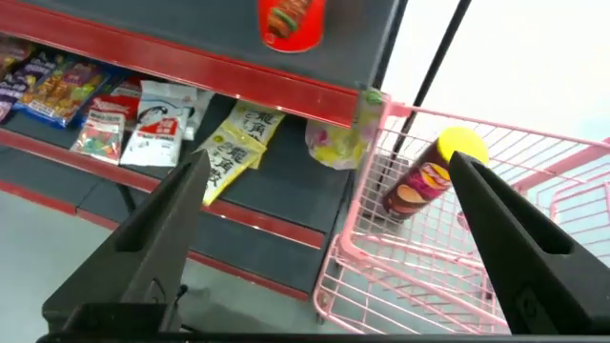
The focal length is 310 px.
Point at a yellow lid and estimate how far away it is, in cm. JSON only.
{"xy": [458, 139], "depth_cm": 41.5}
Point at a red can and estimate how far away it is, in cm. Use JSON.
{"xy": [291, 18], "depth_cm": 27.7}
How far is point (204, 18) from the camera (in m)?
0.334
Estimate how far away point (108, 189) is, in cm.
111.2
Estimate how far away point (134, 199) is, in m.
1.093
